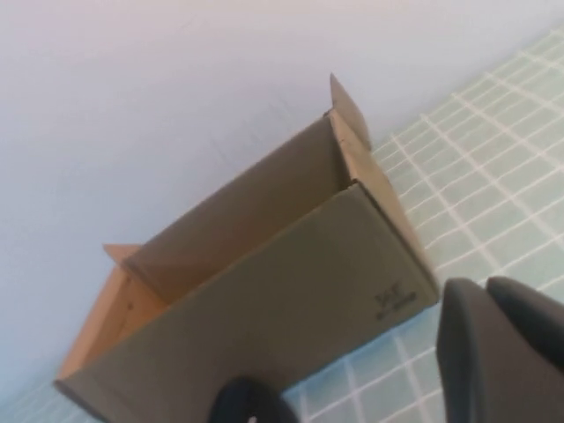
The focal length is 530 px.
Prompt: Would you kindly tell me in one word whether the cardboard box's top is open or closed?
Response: Open

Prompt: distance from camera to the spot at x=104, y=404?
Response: approx. 45.3 centimetres

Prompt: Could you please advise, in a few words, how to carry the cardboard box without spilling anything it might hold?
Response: Keep it upright, supporting the bottom.

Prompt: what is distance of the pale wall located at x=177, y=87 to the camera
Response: approx. 70.0 centimetres

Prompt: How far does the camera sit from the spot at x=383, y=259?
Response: approx. 40.5 centimetres

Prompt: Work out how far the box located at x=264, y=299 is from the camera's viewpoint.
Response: approx. 41.5 centimetres

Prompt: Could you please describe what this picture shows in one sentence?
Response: An open brown cardboard box sits on a pale tiled surface in front of a plain light wall, in a tilted view with dark objects at the bottom and right edges.

